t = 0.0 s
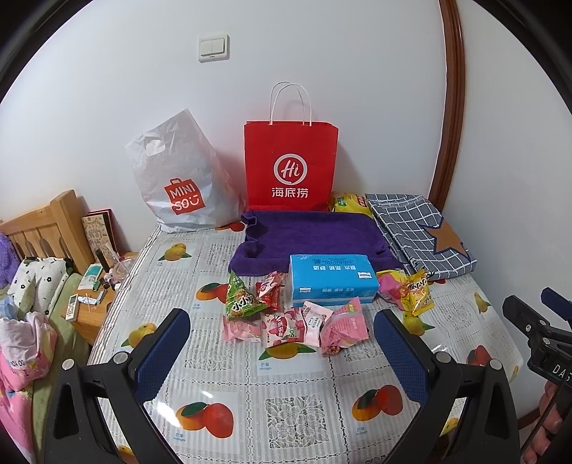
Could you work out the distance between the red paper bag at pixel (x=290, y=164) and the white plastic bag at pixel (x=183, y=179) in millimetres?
266 mm

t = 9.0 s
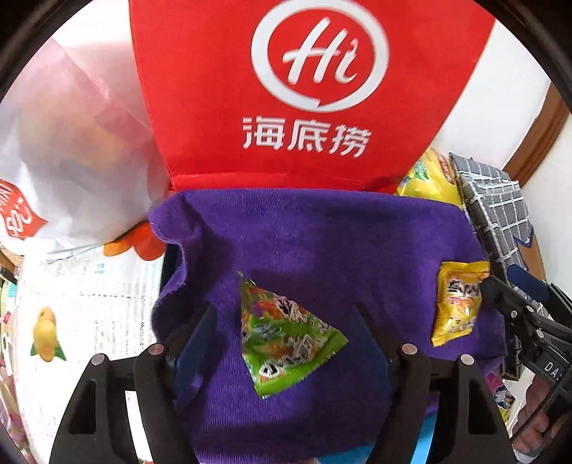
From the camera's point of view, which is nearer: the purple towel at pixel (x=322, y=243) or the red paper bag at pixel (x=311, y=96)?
the red paper bag

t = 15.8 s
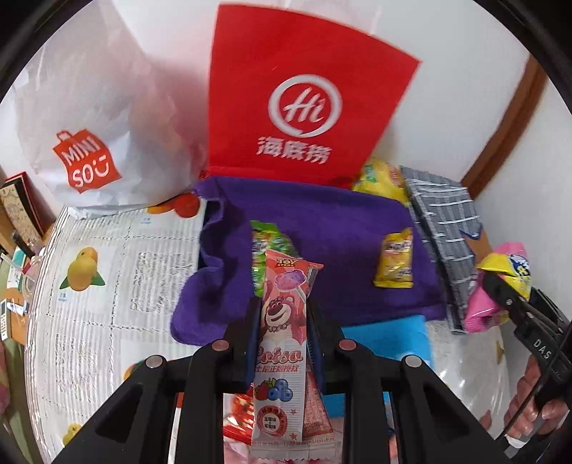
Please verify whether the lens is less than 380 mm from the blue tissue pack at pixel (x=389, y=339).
yes

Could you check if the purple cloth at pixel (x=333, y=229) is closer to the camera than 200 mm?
no

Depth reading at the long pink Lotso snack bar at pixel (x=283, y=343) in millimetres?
93 mm

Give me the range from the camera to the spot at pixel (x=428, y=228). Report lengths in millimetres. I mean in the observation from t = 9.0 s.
219 mm

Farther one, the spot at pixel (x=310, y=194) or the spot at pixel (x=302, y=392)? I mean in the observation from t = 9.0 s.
the spot at pixel (x=310, y=194)

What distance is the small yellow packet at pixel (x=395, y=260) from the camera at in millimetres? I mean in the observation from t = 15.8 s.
273 mm

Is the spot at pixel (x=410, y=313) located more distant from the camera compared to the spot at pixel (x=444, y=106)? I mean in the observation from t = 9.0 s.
yes

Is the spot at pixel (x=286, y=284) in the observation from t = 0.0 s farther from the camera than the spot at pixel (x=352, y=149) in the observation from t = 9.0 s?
yes

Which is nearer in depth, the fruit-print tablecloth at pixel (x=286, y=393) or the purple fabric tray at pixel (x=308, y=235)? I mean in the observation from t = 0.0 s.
the fruit-print tablecloth

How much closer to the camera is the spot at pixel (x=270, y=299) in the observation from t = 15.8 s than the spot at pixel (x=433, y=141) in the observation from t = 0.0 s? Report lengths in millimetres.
479 mm

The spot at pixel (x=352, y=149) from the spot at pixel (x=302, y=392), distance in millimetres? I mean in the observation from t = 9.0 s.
190 mm

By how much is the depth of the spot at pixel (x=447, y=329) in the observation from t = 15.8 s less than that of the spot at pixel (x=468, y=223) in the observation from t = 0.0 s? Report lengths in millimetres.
281 mm

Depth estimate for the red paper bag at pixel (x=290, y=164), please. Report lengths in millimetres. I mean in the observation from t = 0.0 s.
521 mm

